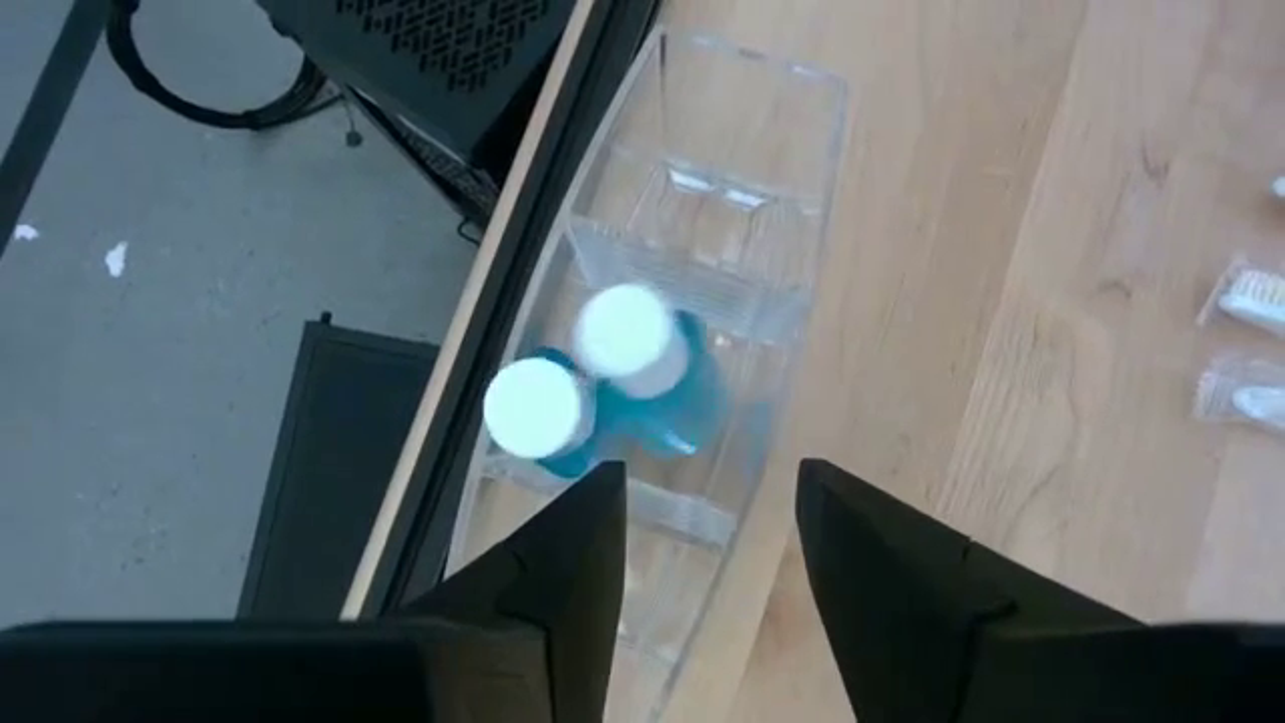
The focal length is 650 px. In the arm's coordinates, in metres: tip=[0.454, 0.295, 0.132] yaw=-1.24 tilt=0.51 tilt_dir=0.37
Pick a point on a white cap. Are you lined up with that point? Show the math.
White cap: at (647, 362)
Spot straight below the gripper: (686, 477)
Offset right in the picture ≈ -0.010 m
Offset up in the picture ≈ 0.026 m
Picture right, in the arm's axes = (cos(yaw), sin(yaw)) = (cos(-1.24), sin(-1.24)) = (0.325, -0.946)
Picture up, in the arm's axes = (-sin(yaw), cos(yaw)) = (0.946, 0.325)
Move = offset right × picture right + offset up × picture up = -0.010 × (0.325, -0.946) + 0.026 × (0.946, 0.325) = (0.021, 0.018) m
New position = tip + move = (0.454, 0.295) + (0.021, 0.018) = (0.475, 0.313) m
Distance to move = √(0.021² + 0.018²) = 0.028 m
Lined up (within 0.02 m)? 0.028 ≥ 0.02, so no
